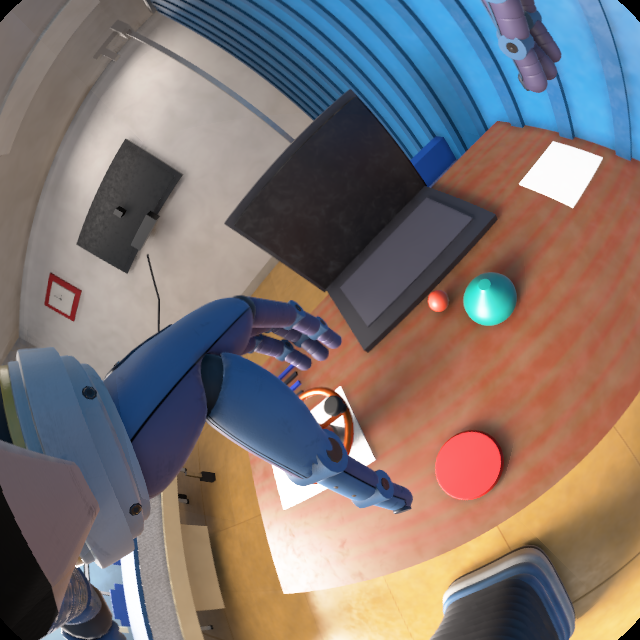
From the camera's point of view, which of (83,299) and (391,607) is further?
(83,299)

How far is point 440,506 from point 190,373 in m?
0.461

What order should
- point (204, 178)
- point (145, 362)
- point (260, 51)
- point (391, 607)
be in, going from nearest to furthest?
point (145, 362) → point (391, 607) → point (260, 51) → point (204, 178)

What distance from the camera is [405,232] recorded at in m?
0.642

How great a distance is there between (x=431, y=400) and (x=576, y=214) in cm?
50.1

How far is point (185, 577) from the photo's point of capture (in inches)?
42.70

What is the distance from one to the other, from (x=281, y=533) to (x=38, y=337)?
448.7cm

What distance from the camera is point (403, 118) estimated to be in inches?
40.03

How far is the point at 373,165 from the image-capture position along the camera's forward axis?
0.593 m

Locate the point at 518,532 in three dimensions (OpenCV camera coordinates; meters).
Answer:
(0.767, 0.821, 0.568)

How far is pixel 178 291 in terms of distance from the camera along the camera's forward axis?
283.2 cm

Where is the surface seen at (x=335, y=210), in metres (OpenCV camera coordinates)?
(0.040, -0.285, 0.645)

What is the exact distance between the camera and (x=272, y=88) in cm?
182.7

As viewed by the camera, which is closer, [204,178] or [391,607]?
[391,607]

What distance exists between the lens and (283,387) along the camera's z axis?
0.304 ft

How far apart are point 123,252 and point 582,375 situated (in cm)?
331.8

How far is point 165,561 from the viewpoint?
44.35 inches

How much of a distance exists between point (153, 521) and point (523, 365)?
2440mm

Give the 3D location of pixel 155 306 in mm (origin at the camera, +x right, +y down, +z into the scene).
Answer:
(-2040, -167, 2830)

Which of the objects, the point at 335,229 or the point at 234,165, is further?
the point at 234,165

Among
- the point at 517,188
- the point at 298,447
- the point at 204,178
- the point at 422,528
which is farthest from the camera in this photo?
the point at 204,178

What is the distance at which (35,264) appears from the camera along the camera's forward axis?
1.829m

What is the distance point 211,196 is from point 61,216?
1.847m
